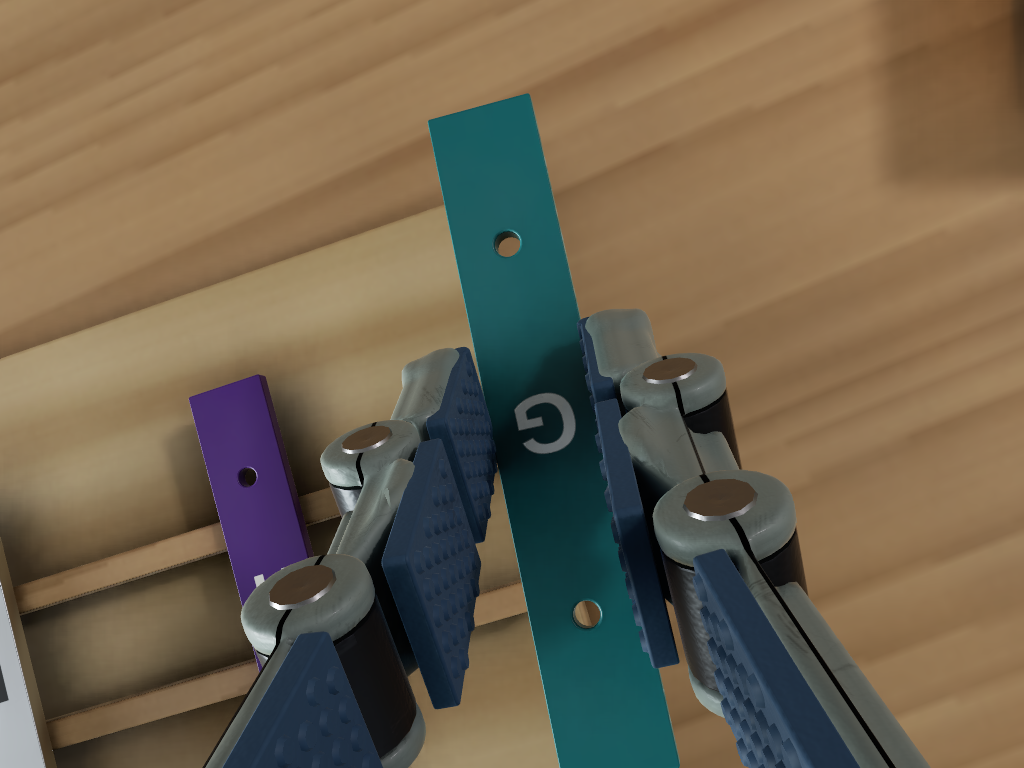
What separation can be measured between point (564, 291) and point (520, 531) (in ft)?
0.157

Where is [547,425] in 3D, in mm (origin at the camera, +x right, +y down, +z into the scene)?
(7, 8, 189)

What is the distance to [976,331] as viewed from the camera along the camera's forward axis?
267 mm

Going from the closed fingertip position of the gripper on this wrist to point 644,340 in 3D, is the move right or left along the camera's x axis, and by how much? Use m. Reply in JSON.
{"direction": "right", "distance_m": 0.018}

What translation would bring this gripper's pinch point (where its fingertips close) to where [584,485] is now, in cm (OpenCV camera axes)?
(1.0, 1.1, 1.6)

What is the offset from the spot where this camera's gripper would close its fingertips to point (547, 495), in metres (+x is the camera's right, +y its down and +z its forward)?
(0.003, 0.013, 0.017)

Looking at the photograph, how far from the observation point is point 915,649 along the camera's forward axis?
0.262 metres

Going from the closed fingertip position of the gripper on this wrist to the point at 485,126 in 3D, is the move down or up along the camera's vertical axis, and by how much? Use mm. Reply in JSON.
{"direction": "up", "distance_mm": 62}

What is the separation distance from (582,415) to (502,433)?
0.016 meters

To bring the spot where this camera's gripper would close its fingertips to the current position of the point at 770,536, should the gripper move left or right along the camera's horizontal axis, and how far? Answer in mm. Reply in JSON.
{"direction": "right", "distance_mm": 23}

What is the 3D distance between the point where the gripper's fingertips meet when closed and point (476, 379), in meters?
0.022

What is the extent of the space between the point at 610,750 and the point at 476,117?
127mm

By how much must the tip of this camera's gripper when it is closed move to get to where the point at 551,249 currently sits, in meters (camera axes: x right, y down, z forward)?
(0.004, -0.036, 0.023)

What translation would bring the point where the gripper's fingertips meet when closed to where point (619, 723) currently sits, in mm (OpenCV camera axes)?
(16, 54, 9)

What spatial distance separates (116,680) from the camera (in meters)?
0.287

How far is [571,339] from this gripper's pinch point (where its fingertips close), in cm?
2.8

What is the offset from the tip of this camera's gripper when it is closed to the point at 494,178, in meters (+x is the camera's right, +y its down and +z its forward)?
(-0.008, -0.051, 0.027)

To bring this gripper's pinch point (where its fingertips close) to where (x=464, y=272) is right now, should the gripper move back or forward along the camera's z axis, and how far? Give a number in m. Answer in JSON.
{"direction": "forward", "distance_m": 0.025}

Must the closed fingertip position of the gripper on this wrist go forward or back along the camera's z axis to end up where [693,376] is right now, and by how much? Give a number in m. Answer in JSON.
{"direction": "back", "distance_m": 0.027}

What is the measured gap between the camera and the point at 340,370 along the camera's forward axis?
285 mm
